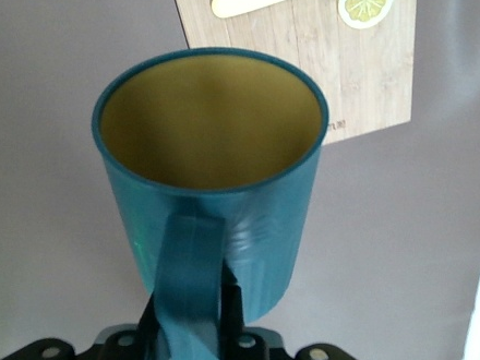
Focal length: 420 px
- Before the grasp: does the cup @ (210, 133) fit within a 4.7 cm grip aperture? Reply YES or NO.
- NO.
